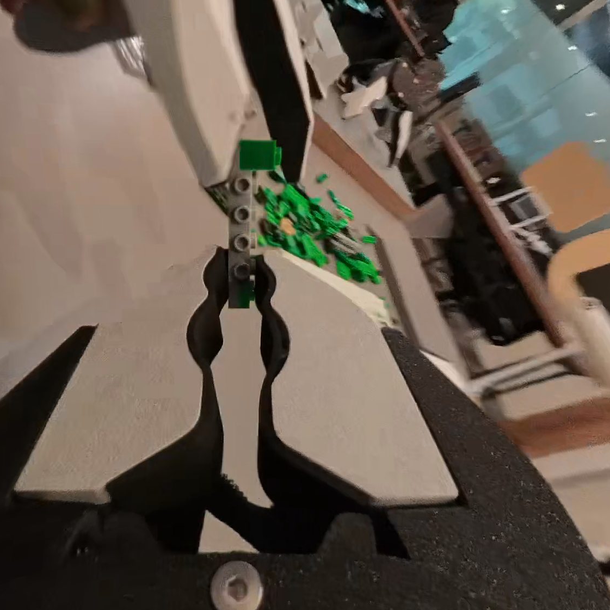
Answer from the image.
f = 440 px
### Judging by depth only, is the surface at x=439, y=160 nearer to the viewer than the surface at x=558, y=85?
yes

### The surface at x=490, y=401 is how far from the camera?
12.1 feet

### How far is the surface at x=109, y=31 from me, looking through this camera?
0.3 feet

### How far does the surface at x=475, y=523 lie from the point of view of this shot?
0.2 feet

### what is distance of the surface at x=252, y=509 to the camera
0.7 feet

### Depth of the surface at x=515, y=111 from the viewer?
15.0 feet

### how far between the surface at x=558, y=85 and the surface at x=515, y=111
1.2 feet

